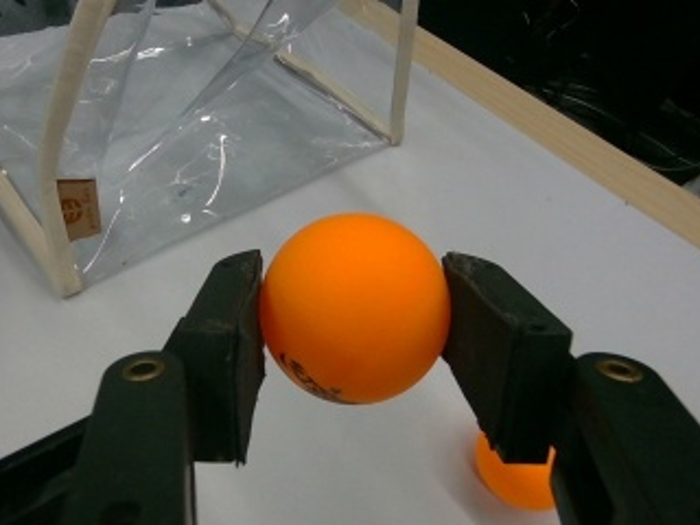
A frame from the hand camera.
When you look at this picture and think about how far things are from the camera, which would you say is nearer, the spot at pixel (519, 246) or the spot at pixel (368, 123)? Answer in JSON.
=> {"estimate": "spot at pixel (519, 246)"}
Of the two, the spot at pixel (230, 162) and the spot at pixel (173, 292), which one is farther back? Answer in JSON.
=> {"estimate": "spot at pixel (230, 162)"}
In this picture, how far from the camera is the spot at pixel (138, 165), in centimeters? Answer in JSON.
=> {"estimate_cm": 30.0}
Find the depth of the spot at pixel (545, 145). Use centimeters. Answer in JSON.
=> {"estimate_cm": 42.8}
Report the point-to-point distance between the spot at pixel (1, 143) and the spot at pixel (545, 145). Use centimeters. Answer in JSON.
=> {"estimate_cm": 42.0}
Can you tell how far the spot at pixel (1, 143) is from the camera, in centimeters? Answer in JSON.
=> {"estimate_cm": 28.9}
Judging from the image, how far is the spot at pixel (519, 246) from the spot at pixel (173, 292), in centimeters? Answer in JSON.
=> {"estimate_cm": 21.2}
